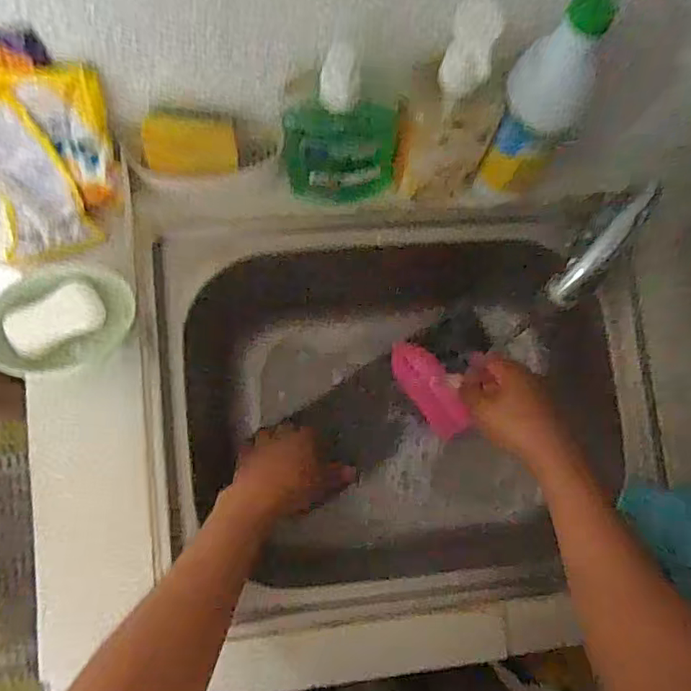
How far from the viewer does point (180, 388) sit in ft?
1.819

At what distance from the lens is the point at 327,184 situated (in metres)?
0.540

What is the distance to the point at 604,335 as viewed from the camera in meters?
0.580

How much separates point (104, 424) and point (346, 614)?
11.11 inches

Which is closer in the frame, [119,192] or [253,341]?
[119,192]

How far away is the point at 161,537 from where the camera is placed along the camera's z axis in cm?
50.9

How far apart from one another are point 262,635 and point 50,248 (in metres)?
0.393

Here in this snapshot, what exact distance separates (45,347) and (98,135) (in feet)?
0.594

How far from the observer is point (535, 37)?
1.476ft

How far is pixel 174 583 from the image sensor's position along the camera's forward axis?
15.12 inches

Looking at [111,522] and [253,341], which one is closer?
[111,522]

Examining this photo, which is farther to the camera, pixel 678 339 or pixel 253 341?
pixel 253 341

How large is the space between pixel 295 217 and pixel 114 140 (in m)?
0.162

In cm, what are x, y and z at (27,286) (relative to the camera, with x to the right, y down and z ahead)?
(-25.9, -4.3, 50.7)

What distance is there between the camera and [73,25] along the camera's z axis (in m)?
0.450

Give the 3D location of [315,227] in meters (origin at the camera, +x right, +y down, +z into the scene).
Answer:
(-0.026, -0.112, 0.595)

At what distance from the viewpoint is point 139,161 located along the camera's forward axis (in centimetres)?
53.2

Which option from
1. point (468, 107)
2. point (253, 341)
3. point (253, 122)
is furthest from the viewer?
point (253, 341)

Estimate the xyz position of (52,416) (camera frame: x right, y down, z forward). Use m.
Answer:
(-0.255, 0.068, 0.520)

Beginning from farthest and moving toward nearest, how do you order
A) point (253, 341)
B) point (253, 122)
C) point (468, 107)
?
point (253, 341) > point (253, 122) > point (468, 107)

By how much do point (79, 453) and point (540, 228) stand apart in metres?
0.492

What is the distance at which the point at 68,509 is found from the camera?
51.3 centimetres

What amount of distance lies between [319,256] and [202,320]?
16.6 cm
